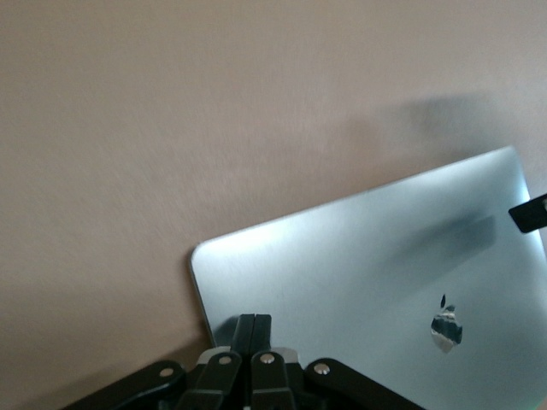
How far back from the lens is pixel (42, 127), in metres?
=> Around 0.134 m.
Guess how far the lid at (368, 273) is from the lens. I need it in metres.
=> Around 0.202 m.
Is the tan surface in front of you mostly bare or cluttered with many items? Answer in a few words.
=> mostly bare
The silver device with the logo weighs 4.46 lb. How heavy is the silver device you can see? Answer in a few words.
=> 4.46 lb
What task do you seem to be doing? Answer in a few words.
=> handling a laptop
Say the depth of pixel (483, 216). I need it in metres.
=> Around 0.256 m.
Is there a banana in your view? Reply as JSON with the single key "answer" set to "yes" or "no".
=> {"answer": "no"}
